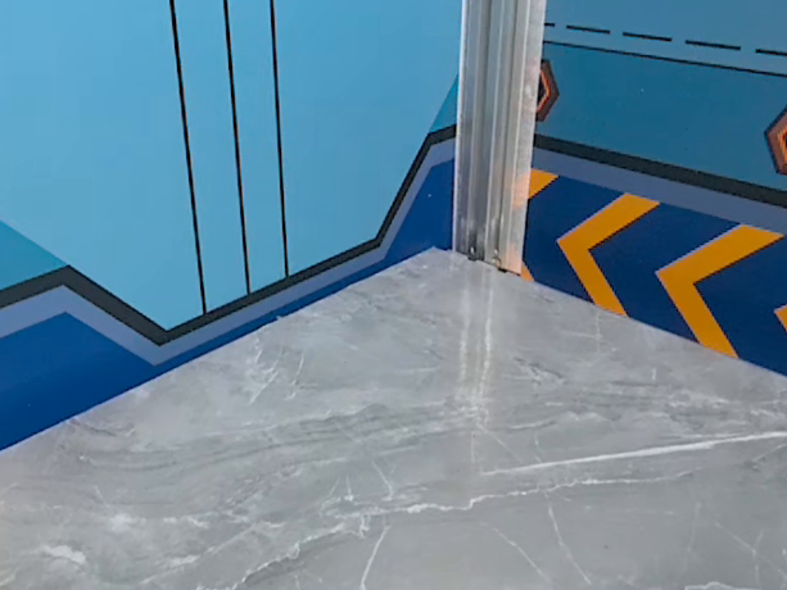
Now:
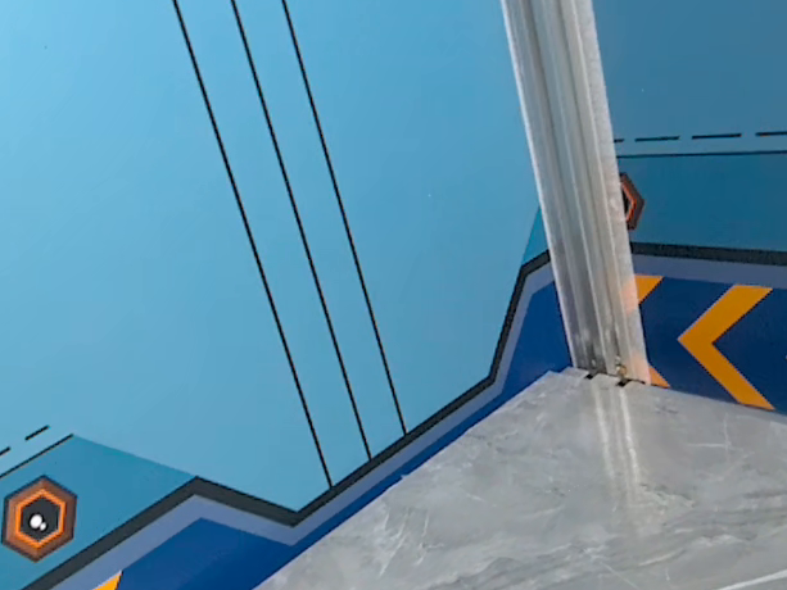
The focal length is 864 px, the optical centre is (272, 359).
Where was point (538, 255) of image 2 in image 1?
[445, 128]
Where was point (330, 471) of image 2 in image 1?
[206, 296]
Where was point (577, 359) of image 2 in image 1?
[458, 243]
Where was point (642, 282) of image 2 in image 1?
[537, 177]
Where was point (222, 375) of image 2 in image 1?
[115, 160]
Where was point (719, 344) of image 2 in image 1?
[595, 250]
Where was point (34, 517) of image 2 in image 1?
out of view
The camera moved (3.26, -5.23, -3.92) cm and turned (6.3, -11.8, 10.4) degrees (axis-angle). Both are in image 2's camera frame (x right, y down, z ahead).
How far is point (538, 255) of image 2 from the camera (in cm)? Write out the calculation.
In image 1: (445, 128)
Lens distortion: small, but non-square pixels can throw off triangulation
Depth by eye ≈ 69.0 cm
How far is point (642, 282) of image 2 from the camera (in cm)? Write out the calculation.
In image 1: (537, 177)
Lens distortion: small, but non-square pixels can throw off triangulation
Depth by eye ≈ 68.5 cm
